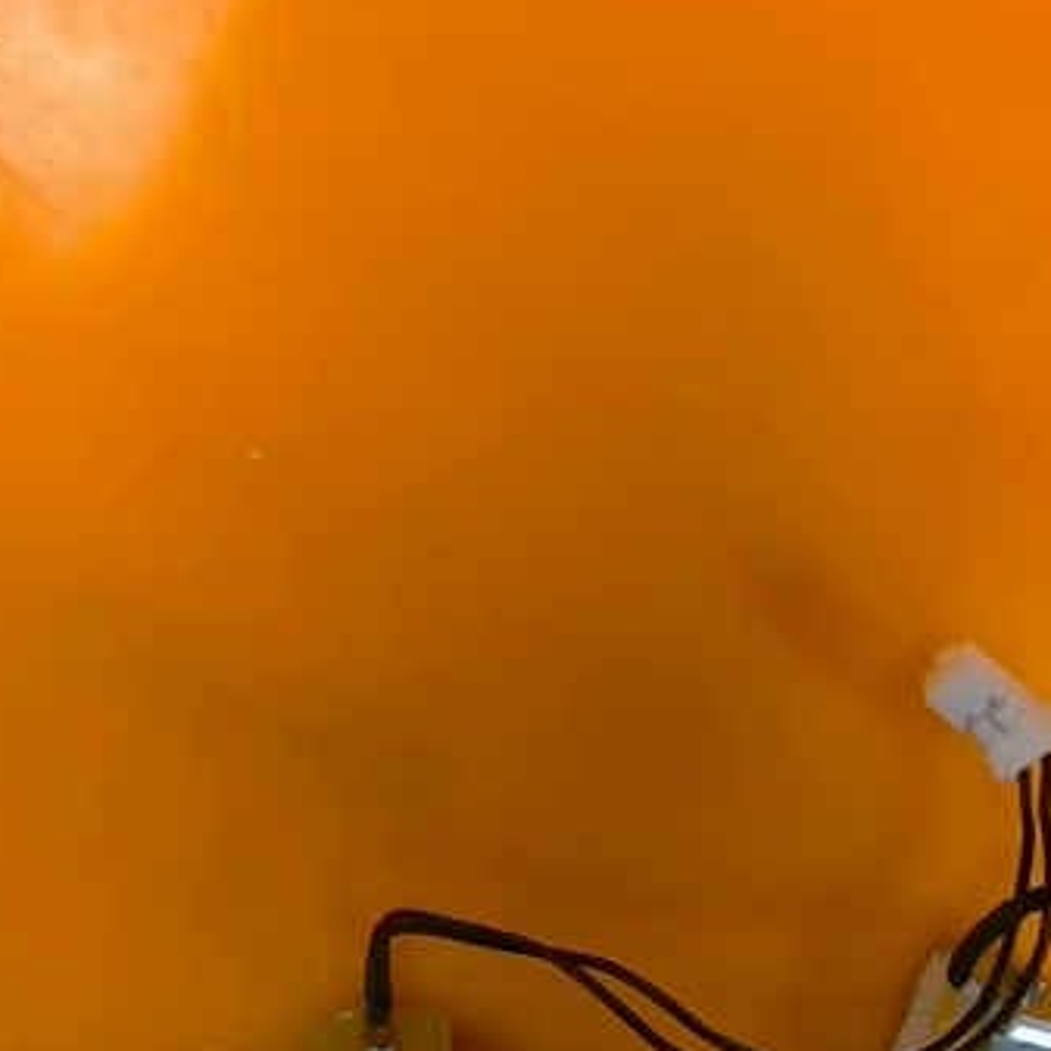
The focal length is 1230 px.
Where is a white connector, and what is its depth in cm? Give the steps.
Position in the image: (996, 712)
Edge pixels: (944, 656), (1043, 760)
Apparent size = √((1043 - 944)² + (760 - 656)²) = 144 px
Actual size ≈ 1.0 cm
Depth = focal length × actual size / apparent size = 1230 × 1.0 / 144 = 8.5 cm
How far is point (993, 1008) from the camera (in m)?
0.090
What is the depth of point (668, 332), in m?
0.086
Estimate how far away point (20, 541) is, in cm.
8.8
